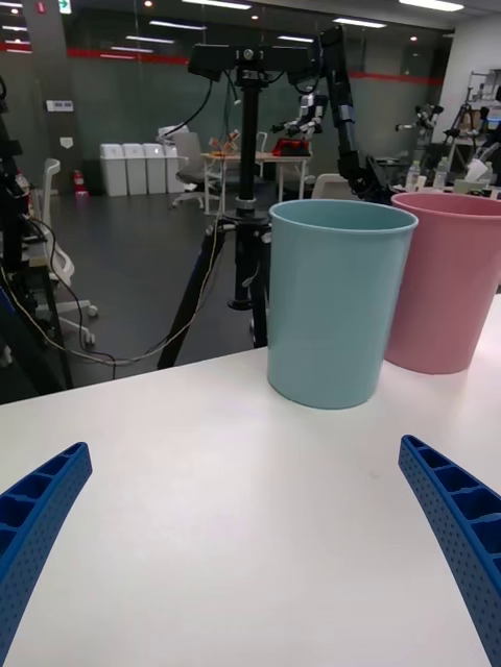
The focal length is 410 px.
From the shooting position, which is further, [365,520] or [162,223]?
[162,223]

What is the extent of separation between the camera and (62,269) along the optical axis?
2.07 m

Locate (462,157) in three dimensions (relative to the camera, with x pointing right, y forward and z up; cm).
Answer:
(365.0, 689.8, 302.6)

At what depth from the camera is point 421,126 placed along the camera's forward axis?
266.76 inches

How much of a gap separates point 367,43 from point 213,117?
286.4 cm

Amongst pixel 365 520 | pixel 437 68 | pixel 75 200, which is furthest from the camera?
pixel 437 68

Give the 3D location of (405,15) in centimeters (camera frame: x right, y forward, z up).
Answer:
(251.0, 647.2, 512.8)

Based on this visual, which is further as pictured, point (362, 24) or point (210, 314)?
point (362, 24)

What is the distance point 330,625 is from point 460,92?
8756 millimetres

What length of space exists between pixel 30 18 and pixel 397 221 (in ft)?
22.11

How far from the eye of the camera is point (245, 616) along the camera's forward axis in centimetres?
28.7

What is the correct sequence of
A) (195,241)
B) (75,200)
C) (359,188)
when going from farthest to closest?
(75,200) > (195,241) > (359,188)

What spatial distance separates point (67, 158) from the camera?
5.81 metres

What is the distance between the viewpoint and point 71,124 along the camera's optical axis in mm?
5689

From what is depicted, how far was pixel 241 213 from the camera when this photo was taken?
2.864 feet

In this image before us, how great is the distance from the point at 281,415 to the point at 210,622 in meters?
0.24

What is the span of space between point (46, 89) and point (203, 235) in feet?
10.84

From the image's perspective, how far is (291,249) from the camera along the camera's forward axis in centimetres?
42.5

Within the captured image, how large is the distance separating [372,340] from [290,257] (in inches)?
5.23

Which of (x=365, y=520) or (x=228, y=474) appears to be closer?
(x=365, y=520)

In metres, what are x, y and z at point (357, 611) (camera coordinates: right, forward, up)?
(0.078, 0.290, -0.198)

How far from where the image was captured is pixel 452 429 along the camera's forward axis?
469 millimetres

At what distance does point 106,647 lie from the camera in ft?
0.88
